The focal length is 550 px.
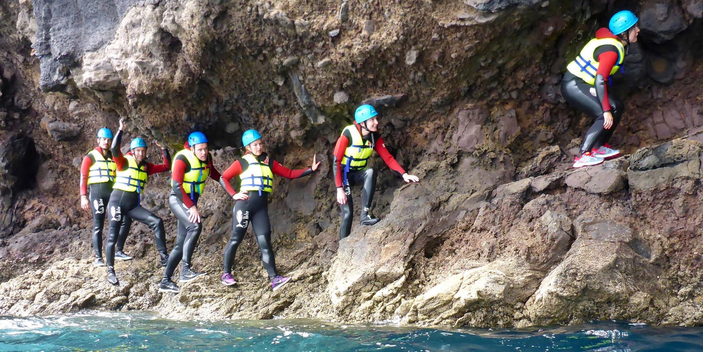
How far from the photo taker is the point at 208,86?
25.7 feet

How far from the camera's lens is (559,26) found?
19.8 ft

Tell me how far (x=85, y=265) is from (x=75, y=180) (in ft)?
11.2

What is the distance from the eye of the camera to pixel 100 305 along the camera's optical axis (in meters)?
7.29

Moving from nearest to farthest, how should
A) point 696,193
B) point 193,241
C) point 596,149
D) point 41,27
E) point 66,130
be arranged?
point 696,193 < point 596,149 < point 193,241 < point 41,27 < point 66,130

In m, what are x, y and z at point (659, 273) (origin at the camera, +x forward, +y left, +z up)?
(4.50, -2.53, -0.80)

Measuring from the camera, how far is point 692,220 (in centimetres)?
449

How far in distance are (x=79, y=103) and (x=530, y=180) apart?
8384 mm

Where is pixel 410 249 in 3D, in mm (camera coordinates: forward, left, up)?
(5625, -605, -753)

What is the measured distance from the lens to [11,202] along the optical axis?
35.4 ft

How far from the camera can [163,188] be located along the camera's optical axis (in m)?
10.1

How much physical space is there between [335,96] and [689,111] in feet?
13.5

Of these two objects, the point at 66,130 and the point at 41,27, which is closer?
the point at 41,27

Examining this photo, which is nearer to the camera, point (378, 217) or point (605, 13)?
point (605, 13)

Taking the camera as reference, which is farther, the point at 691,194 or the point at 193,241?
the point at 193,241

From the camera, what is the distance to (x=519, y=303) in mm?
4695

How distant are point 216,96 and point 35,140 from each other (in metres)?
5.35

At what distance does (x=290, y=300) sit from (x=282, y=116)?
9.47 feet

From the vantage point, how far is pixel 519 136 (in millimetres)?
6691

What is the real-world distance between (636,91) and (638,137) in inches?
21.5

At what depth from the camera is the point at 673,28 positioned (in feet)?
19.0

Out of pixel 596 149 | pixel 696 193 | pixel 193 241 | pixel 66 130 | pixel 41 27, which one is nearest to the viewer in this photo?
pixel 696 193

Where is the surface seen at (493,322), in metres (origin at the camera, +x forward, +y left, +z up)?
(4.70, -1.22, -1.26)
